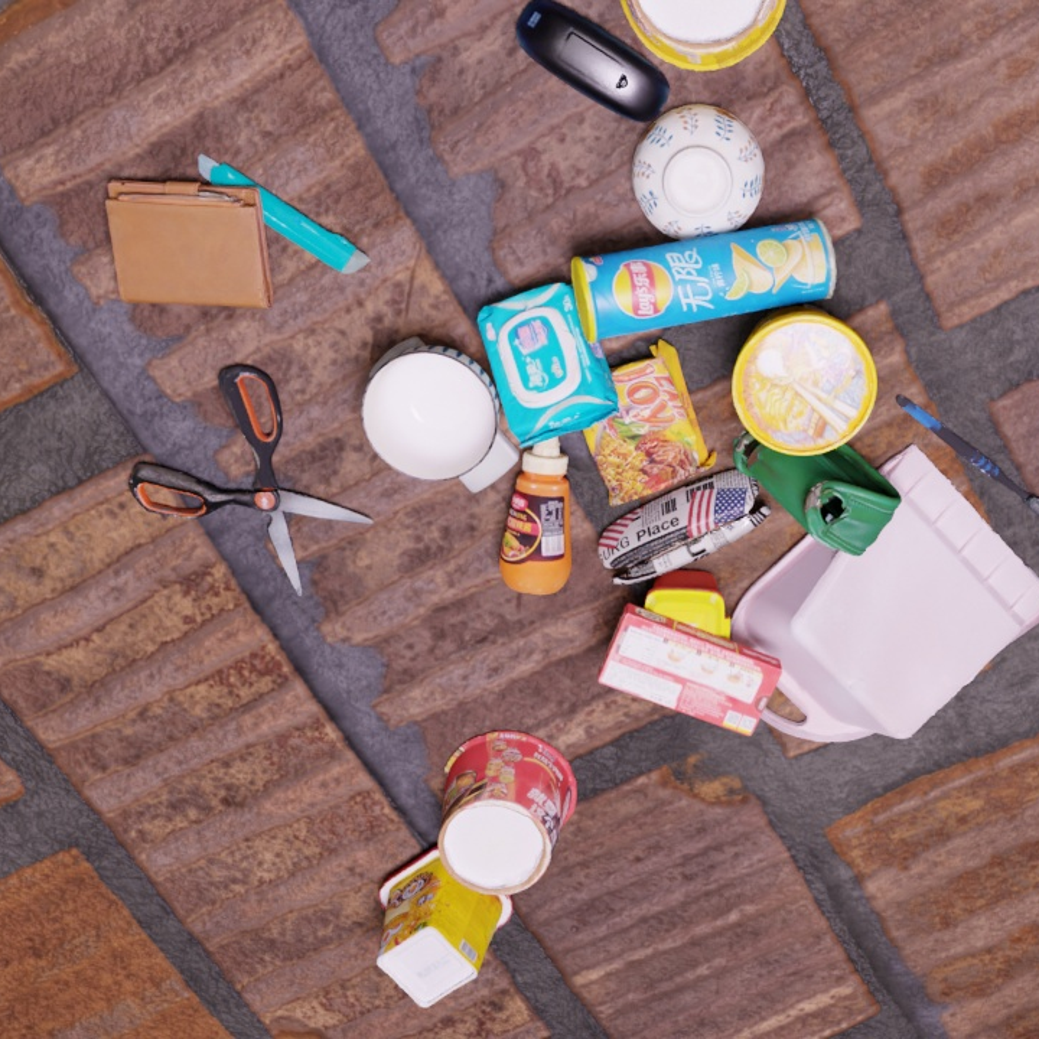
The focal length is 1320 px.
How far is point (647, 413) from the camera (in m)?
1.168
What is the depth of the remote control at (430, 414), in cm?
120.0
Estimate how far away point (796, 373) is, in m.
1.074
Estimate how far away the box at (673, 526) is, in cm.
121.2
